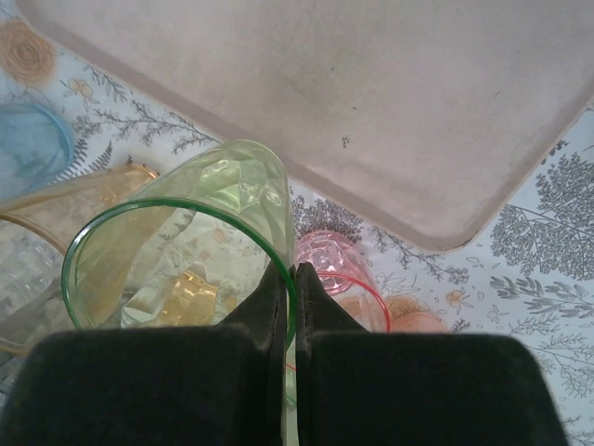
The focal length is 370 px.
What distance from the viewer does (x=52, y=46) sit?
0.264 meters

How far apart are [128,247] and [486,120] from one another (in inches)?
9.87

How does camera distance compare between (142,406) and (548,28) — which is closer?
(142,406)

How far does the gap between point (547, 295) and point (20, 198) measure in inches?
15.49

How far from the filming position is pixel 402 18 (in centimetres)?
24.2

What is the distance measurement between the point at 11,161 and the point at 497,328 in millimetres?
430

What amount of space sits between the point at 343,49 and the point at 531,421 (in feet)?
0.851

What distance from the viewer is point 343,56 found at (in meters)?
0.253

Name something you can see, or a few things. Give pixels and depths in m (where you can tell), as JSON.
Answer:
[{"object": "pale pink tray", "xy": [325, 93], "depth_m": 0.263}, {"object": "green glass", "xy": [187, 243]}]

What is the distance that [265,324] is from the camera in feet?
0.269

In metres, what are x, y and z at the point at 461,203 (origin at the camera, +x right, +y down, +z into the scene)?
(0.129, -0.014, 0.289)

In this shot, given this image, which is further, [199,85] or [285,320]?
[199,85]

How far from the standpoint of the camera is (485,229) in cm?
30.1

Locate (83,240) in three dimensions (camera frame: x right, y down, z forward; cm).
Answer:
(-7.5, 0.7, 12.7)

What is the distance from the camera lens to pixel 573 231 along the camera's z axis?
0.971 ft

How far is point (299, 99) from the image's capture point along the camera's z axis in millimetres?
266

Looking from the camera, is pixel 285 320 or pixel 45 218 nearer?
pixel 285 320

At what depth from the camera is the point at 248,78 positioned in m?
0.262
